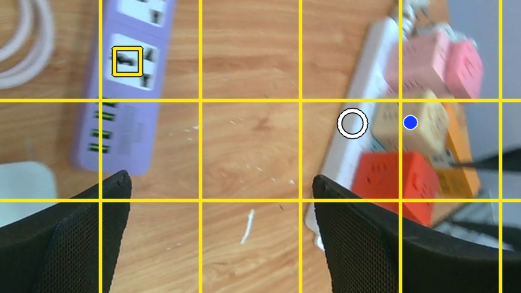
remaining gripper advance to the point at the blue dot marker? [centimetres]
15.9 cm
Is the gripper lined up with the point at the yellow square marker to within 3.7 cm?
No
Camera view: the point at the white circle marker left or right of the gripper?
Right
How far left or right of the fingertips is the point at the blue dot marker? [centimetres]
19.8 cm to the right
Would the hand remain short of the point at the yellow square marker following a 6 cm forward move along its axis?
Yes
